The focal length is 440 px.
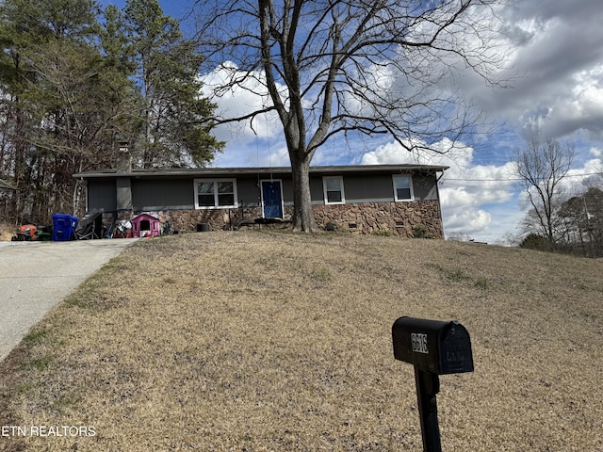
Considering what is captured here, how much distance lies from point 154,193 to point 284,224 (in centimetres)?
500

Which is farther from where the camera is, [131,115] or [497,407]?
[131,115]

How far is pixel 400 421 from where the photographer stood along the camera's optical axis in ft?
11.4

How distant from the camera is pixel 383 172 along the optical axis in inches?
719

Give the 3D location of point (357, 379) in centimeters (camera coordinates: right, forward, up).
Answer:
(54, 421, -146)

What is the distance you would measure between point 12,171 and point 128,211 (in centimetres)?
1261

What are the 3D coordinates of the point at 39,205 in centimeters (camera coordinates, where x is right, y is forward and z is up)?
(-1412, 2372, 109)

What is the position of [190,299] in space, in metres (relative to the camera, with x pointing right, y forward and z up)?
(-1.56, 6.21, -1.04)

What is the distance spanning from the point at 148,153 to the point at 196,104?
11.4m

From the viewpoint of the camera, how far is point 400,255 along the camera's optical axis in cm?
1045

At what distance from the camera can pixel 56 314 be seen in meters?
5.27

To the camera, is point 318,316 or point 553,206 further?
point 553,206

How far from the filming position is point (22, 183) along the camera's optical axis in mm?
23953

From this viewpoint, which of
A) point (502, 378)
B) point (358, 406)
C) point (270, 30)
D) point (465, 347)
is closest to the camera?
point (465, 347)

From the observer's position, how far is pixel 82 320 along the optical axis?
514 centimetres

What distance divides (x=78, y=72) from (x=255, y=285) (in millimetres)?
19764

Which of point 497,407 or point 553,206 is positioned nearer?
point 497,407

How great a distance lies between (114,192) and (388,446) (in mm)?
15524

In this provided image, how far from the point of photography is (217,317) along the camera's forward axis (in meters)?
5.60

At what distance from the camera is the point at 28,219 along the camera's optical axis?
23.3 metres

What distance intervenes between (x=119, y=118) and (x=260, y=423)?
23171 mm

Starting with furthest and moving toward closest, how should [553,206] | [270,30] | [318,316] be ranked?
[553,206] → [270,30] → [318,316]

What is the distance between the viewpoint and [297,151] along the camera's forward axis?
43.9ft
